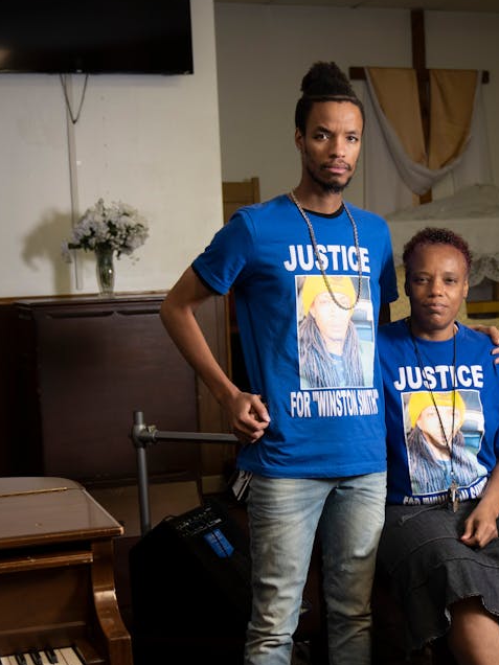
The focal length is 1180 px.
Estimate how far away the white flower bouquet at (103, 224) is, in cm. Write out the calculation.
Edges: (72, 228), (149, 228)
Actual span ≈ 38.6 cm
Span in the image = 149 − 72 = 77 px
Distance = focal length × actual span ÷ span in the image = 1180 × 38.6 ÷ 77 = 591.5 cm
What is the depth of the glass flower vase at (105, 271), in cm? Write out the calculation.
Edges: (104, 246), (106, 296)
Actual span ≈ 24.9 cm
Span in the image = √((106 − 104)² + (296 − 246)²) = 50 px
Distance = focal length × actual span ÷ span in the image = 1180 × 24.9 ÷ 50 = 587.6 cm
